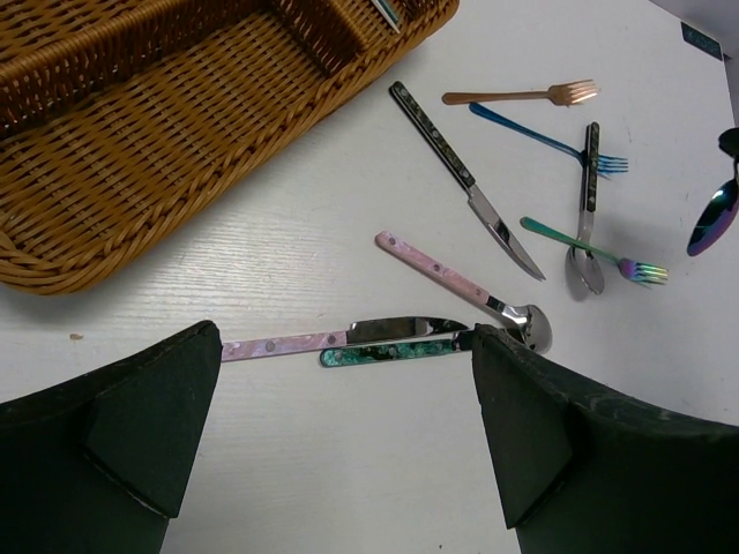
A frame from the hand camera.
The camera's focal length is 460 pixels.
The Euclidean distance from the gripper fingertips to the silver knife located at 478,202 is 31.2 cm.
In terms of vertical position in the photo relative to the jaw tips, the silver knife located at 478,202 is further up.
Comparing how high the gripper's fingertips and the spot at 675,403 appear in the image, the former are higher.
